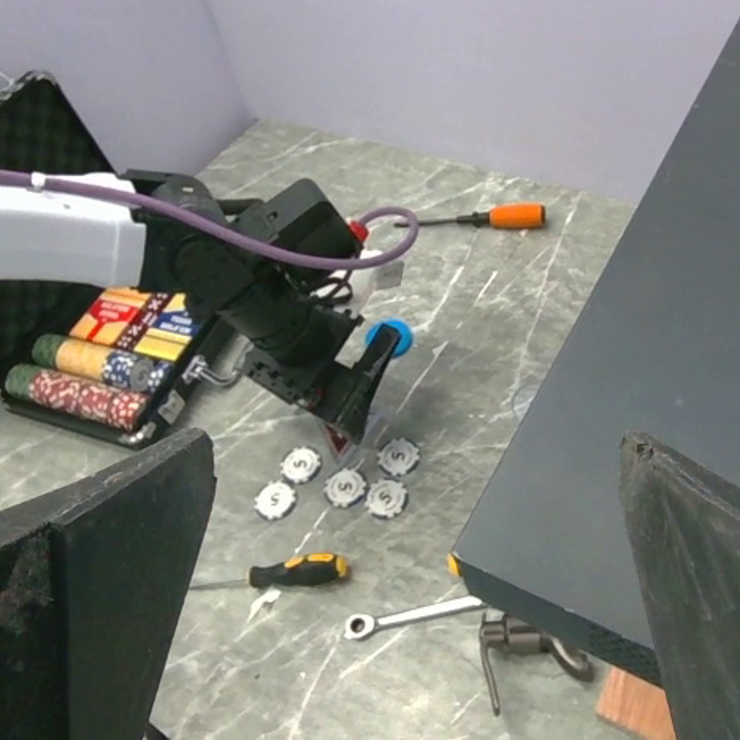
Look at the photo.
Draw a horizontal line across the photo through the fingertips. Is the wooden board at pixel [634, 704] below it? yes
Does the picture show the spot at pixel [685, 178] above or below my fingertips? above
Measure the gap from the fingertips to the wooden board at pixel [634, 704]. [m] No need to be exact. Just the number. 0.43
